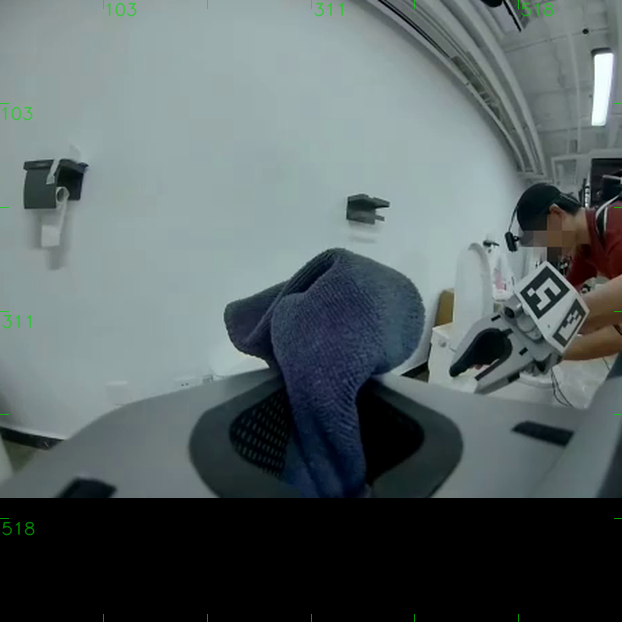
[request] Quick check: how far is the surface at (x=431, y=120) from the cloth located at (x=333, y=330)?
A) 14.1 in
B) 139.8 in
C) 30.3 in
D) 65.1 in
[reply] D
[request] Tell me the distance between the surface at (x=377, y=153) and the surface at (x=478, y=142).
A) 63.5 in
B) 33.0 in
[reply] A
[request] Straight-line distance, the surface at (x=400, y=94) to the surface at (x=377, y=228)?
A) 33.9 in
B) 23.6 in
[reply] A
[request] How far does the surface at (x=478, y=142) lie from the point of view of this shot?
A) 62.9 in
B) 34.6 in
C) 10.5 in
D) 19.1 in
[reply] A
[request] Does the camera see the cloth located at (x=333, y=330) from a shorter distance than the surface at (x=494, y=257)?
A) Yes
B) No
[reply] A
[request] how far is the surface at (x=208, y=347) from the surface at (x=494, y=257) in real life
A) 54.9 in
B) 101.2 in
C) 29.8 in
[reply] B
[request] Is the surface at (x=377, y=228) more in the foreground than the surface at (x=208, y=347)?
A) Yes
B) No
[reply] B
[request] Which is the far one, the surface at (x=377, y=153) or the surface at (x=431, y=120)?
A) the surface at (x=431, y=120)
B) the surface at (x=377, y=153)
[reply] A
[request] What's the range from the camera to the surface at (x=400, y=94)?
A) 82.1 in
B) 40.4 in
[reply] B
